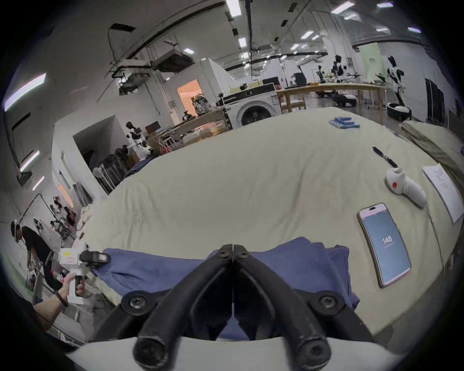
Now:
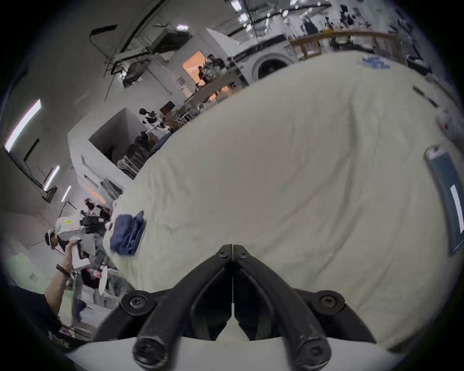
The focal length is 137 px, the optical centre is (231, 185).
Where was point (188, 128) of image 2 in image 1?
[171, 156]
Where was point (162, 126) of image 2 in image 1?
[144, 145]
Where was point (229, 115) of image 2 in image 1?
[206, 157]
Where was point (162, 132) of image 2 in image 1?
[142, 151]
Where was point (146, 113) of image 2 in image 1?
[132, 128]
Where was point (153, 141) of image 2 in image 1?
[131, 157]
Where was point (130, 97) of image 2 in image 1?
[121, 106]
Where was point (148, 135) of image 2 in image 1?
[128, 150]
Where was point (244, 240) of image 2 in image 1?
hidden
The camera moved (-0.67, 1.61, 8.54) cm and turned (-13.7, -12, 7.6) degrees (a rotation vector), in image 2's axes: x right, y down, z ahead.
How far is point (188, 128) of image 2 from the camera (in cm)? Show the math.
Same point in image 1: (171, 156)
Lens distortion: too large to triangulate
Depth ≈ 91.1 cm
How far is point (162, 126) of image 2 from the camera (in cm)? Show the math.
Same point in image 1: (144, 145)
Lens distortion: too large to triangulate
Depth ≈ 357.0 cm
